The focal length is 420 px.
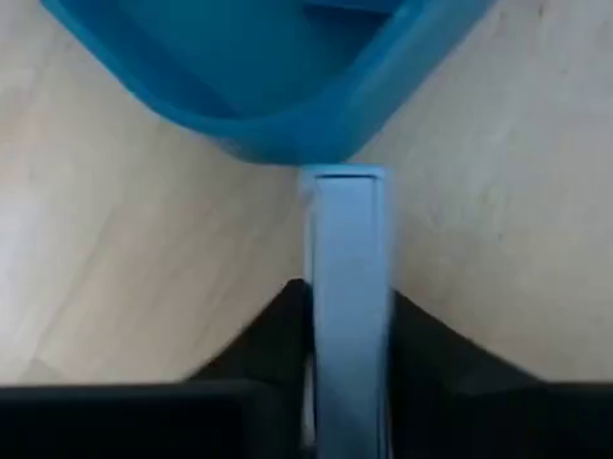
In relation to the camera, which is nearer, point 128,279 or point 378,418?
point 378,418

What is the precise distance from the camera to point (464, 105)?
100 millimetres

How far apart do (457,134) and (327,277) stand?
0.171 ft

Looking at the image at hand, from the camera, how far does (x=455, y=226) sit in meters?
0.098

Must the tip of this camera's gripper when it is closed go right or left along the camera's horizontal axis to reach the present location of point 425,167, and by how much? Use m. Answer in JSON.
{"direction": "right", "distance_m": 0.020}

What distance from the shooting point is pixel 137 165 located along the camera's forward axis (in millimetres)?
111

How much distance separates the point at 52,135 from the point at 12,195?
0.021 m

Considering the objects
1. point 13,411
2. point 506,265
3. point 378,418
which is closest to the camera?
point 13,411

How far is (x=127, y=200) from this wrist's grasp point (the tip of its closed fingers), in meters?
0.063

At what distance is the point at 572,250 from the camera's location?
0.311 feet

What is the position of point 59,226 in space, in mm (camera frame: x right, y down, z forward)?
(-69, -1, 113)

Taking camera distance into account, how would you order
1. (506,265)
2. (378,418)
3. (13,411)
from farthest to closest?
(506,265)
(378,418)
(13,411)

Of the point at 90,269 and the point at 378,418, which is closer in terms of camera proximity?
the point at 378,418

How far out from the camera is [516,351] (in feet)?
0.305

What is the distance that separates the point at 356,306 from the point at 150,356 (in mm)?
63

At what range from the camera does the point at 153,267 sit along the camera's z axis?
0.109 meters

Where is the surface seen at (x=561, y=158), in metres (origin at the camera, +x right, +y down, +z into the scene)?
(0.059, -0.017, 0.097)

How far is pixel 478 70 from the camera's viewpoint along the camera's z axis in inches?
3.96

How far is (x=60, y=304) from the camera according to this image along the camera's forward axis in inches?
4.41

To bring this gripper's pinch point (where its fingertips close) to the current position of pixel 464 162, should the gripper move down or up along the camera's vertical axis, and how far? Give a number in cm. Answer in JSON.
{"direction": "up", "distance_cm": 3.4}

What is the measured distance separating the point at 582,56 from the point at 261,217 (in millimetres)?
86

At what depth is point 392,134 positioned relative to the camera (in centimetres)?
10.2

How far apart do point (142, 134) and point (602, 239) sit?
11.6cm

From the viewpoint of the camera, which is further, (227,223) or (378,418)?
(227,223)

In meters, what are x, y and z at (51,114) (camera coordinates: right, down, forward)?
(-0.073, -0.033, 0.116)

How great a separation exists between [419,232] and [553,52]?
0.175 ft

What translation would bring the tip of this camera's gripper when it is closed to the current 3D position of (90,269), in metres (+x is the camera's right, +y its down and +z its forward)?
(-0.068, -0.007, 0.002)
